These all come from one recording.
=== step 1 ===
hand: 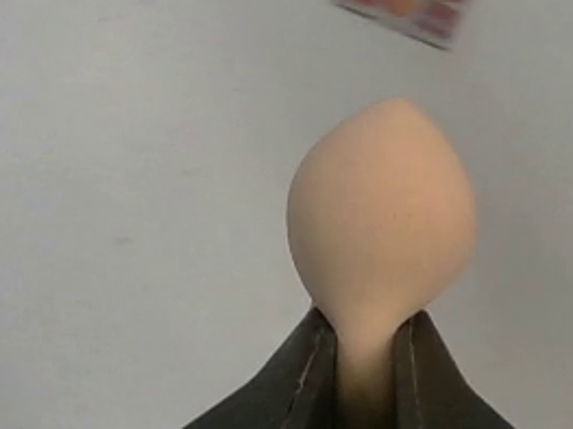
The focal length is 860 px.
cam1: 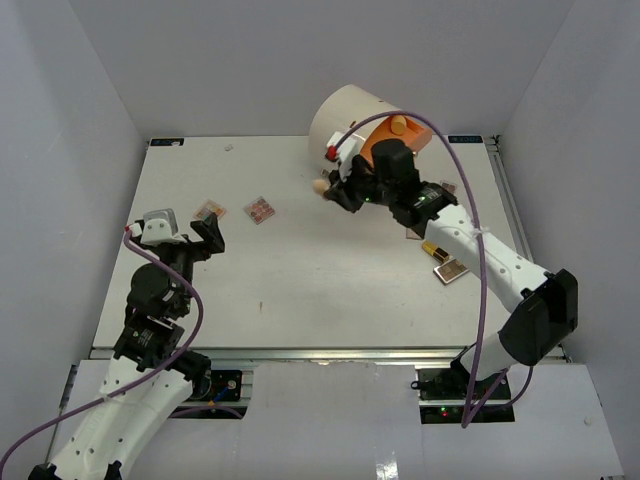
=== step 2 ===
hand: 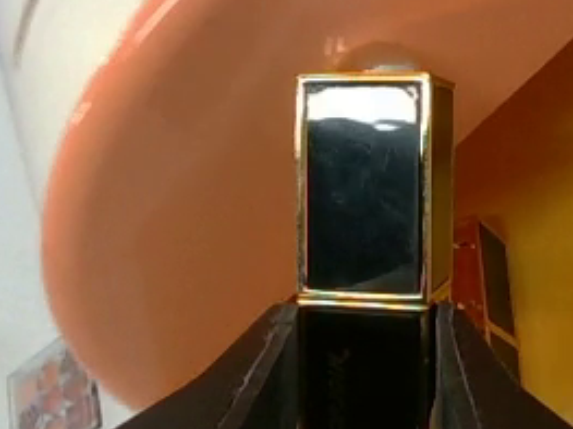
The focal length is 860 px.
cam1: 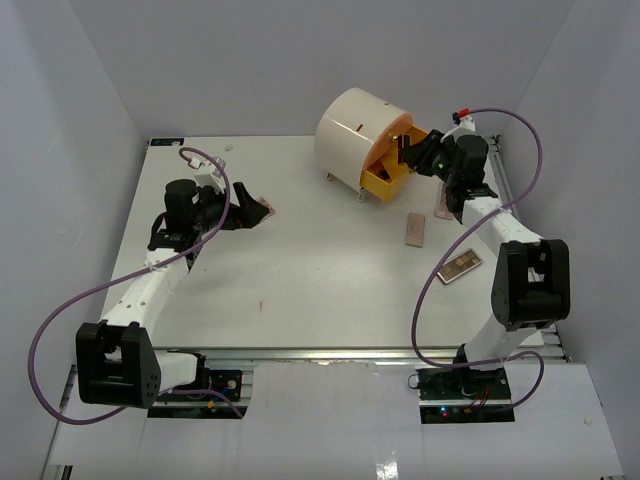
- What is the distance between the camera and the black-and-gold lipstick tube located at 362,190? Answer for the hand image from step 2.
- 13.7 centimeters
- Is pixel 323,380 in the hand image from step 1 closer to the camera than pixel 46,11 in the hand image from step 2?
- yes
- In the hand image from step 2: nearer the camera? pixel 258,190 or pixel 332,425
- pixel 332,425
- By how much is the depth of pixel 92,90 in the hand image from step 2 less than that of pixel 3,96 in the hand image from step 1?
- 26.8 centimeters
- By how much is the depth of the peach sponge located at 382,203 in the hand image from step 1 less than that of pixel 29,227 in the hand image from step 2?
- 51.4 centimeters
